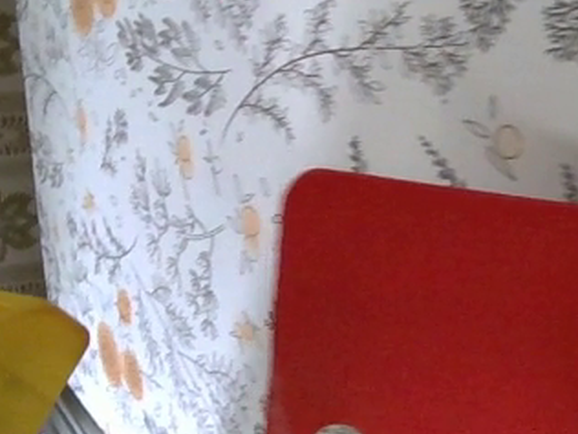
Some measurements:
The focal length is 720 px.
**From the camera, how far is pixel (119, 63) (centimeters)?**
It's 35.0 cm away.

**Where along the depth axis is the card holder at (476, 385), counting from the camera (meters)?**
It's 0.122 m away.

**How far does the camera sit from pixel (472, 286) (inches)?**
Looks like 4.5 in.

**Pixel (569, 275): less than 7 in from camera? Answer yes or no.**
yes

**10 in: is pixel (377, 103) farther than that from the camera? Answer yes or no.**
no

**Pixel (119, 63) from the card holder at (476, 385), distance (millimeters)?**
Estimated: 273 mm.

